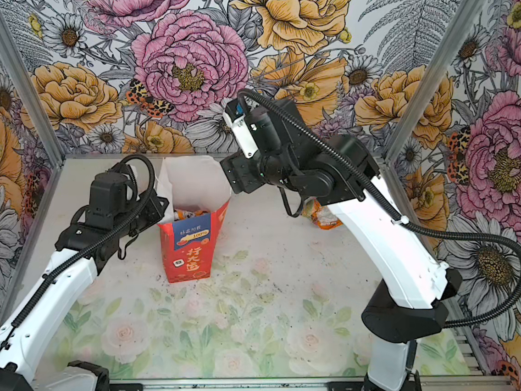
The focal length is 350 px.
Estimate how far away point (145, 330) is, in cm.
85.2
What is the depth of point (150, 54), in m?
0.989
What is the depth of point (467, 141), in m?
0.909
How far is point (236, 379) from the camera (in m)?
0.793
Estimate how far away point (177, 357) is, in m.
0.816
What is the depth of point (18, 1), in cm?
87.7
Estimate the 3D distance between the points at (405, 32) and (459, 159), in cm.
37.3
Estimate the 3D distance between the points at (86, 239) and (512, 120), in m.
0.929
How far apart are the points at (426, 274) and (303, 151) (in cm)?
22.1
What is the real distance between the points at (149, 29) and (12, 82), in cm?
42.6
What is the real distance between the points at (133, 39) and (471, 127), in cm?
92.1
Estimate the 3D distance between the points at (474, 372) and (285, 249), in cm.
51.4
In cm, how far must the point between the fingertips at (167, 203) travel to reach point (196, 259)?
16.4
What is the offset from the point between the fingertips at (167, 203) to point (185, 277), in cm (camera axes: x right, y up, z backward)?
3.5, -19.6, -9.8
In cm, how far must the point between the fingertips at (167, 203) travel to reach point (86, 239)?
26.8
